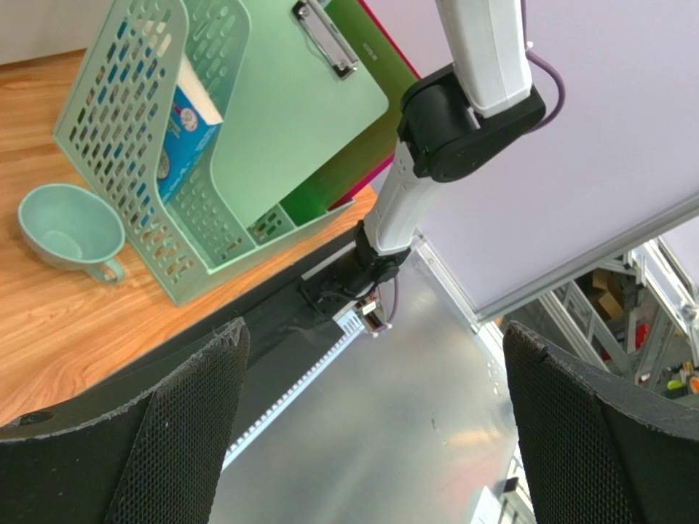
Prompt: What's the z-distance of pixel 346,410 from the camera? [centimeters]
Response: about 67.2 cm

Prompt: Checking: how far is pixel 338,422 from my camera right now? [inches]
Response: about 25.8 in

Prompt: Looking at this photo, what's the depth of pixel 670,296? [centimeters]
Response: about 255.3 cm

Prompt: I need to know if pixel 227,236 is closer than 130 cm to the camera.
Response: yes

